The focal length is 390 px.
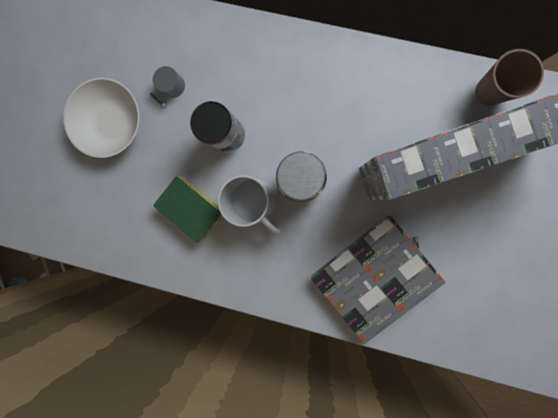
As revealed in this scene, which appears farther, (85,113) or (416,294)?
(85,113)

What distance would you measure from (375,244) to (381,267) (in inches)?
1.64

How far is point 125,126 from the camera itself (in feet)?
2.393

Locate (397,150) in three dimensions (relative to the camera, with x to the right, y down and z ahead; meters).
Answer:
(0.152, -0.076, 0.499)

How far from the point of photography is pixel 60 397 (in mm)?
674

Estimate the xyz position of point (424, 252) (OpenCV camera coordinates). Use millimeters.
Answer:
(258, 78, 689)

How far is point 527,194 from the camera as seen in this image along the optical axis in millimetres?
670

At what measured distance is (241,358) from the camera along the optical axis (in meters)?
0.993

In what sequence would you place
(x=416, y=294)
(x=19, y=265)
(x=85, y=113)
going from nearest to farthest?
(x=416, y=294)
(x=85, y=113)
(x=19, y=265)

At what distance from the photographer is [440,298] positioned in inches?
27.08

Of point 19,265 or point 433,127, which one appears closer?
point 433,127

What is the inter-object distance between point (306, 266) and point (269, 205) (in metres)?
0.145

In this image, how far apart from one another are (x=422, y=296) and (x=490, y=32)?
864mm

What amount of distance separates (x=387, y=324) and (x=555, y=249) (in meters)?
0.318

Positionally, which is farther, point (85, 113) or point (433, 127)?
point (85, 113)

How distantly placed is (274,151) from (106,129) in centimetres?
32.1

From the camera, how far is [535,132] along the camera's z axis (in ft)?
1.585

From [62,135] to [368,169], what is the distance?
0.580 meters

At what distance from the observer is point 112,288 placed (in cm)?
126.4

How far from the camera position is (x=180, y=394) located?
0.772 meters

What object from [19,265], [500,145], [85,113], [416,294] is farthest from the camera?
[19,265]

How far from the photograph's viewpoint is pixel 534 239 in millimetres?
671

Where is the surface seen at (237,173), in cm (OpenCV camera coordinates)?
(-7.6, -6.5, 71.6)
